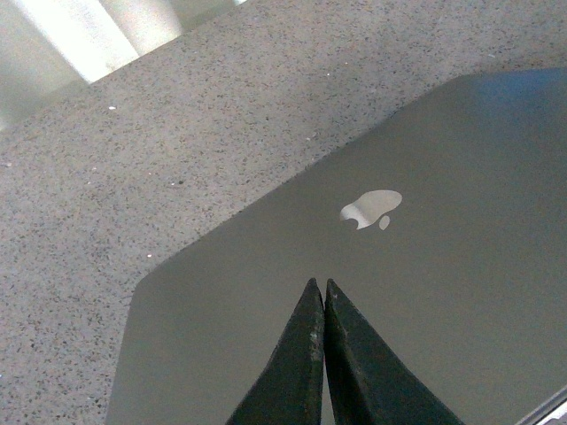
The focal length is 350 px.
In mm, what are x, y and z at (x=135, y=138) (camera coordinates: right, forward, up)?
(-136, 326, 74)

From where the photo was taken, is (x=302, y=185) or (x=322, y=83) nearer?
(x=302, y=185)

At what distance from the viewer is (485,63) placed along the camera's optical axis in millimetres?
306

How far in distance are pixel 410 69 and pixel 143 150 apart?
0.824 feet

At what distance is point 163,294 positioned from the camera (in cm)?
25.7

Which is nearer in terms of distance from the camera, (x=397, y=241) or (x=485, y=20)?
(x=397, y=241)

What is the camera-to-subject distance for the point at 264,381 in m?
0.063

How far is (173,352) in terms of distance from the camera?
0.242 m

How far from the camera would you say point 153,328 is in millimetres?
250

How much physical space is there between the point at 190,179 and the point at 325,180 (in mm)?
114

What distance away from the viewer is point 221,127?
31.7 centimetres

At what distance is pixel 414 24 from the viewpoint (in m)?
0.334

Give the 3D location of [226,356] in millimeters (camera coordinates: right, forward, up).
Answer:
(-37, 233, -91)

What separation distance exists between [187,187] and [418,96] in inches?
8.33

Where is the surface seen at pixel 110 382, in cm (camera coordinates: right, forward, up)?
(-12.0, 24.3, -11.4)

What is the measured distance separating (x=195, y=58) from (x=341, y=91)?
0.154 metres

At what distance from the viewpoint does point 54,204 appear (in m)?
0.310

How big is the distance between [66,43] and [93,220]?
6.77 inches

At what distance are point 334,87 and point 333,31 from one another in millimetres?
70

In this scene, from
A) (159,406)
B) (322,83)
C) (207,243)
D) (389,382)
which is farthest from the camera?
(322,83)

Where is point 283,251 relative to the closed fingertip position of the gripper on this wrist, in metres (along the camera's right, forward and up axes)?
(-0.008, 0.156, -0.002)

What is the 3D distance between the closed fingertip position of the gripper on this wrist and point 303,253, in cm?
15.2

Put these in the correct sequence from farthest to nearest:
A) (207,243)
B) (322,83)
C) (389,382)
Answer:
(322,83) > (207,243) > (389,382)

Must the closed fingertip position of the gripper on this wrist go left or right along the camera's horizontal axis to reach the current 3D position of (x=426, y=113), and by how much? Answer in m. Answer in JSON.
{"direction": "right", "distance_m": 0.109}

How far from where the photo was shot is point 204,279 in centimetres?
25.8

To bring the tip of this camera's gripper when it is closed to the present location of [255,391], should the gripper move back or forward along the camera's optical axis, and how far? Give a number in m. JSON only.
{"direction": "back", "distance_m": 0.040}
